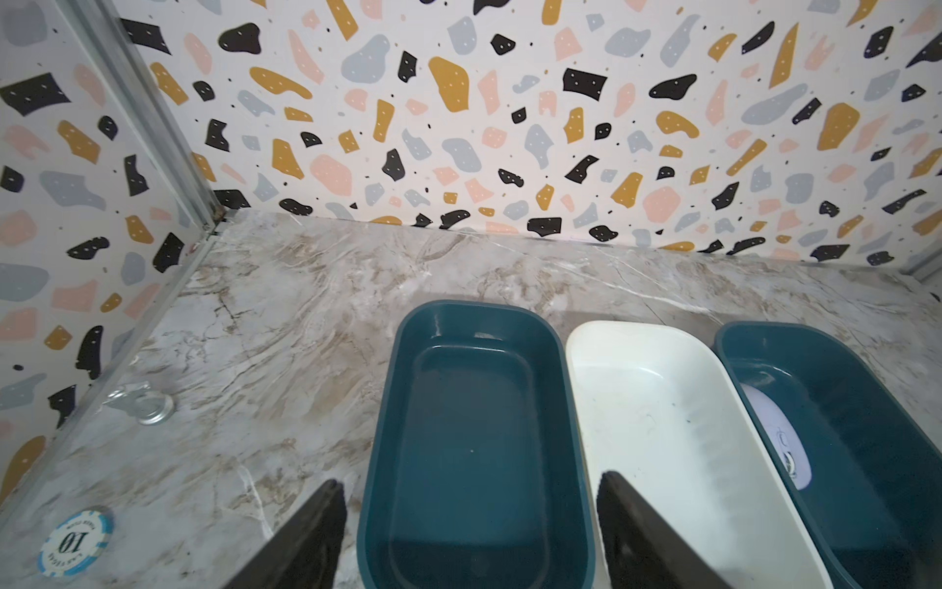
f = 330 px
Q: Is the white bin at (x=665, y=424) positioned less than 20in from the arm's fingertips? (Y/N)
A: Y
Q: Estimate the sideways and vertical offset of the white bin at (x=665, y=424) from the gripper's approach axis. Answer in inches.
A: right by 8.4in, down by 6.9in
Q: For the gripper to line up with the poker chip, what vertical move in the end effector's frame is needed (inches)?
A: down by 6.9in
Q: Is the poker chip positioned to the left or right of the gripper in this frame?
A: left
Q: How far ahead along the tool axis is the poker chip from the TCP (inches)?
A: 3.4in
